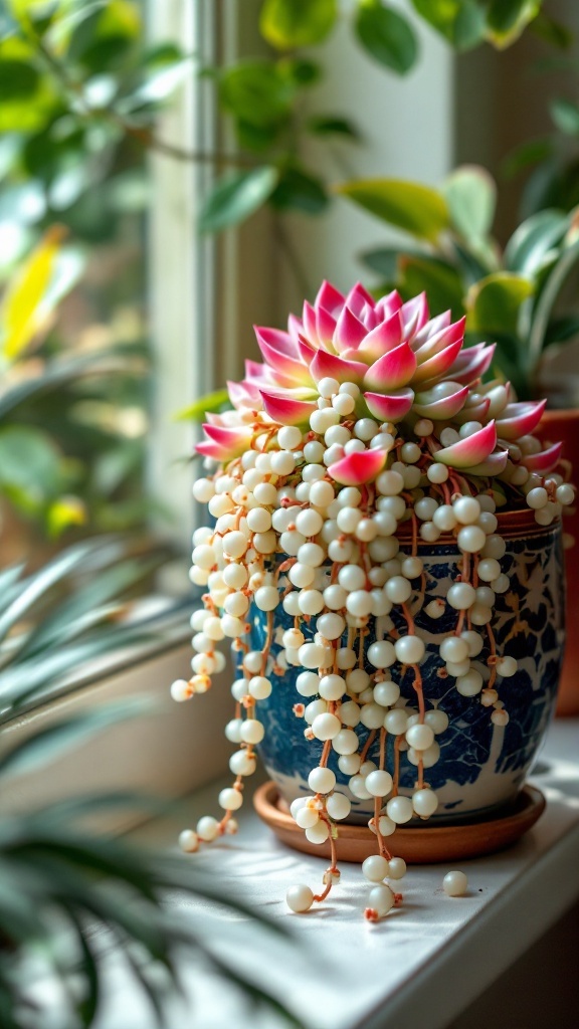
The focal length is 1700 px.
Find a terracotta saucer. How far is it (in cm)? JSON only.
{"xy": [410, 837], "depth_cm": 77.7}
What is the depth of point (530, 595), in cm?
76.8
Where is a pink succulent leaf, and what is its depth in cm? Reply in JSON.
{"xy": [468, 448], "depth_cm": 73.2}
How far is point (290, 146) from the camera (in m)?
1.125
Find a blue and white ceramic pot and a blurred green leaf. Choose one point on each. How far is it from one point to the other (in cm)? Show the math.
Blue and white ceramic pot: at (469, 731), depth ≈ 75.9 cm
Blurred green leaf: at (401, 205), depth ≈ 97.8 cm
Difference in the image plane ≈ 27.5 cm
Depth difference = 97.8 - 75.9 = 21.9 cm
Distance = √(difference in the image plane² + depth difference²) = √(27.5² + 21.9²) = 35.2 cm
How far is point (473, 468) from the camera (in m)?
0.748
